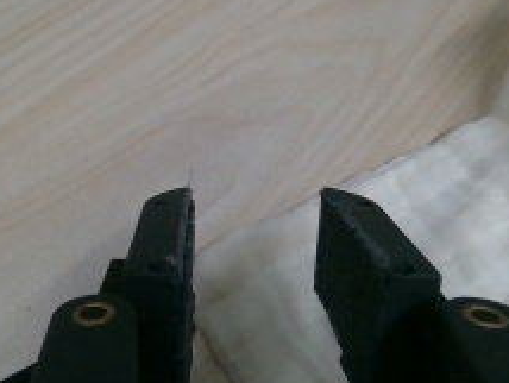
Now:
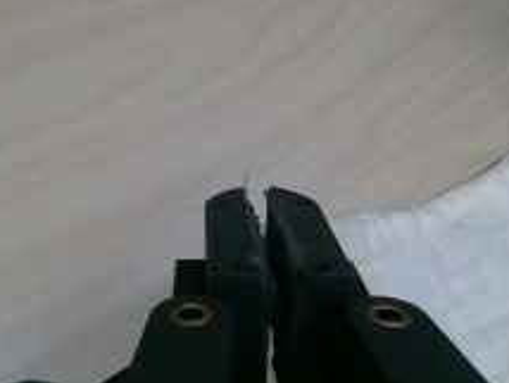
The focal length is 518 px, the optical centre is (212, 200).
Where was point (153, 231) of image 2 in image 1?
[21, 62]
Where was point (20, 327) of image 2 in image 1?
out of view
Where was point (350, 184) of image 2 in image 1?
out of view
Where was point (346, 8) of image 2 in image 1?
out of view
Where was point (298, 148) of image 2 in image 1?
out of view
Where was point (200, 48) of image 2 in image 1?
out of view
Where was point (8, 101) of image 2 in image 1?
out of view
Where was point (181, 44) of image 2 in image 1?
out of view
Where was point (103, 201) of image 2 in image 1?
out of view
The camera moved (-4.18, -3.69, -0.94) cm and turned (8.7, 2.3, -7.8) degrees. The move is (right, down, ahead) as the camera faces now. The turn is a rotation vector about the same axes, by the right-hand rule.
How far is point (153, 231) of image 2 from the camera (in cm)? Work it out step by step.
Same point in image 1: (21, 62)
Lens distortion: small
With the camera's turn undone = (21, 62) rotated by (-8.7, -2.3, 7.8) degrees = (19, 117)
Disparity in x = 19 − 153 = -134 px
Pixels from centre = 19 − 212 = -193 px
Depth = (focal length × move right − pixels from centre × move ahead) / disparity = (518 × (-4.18) − (-193) × (-0.94)) / (-134) = (-2165.24 − 181.42) / (-134) = -2346.66 / (-134) = 17.5 cm
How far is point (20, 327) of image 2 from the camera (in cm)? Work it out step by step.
Same point in image 1: out of view, so can't triangulate
Depth by eye ≈ 14.9 cm
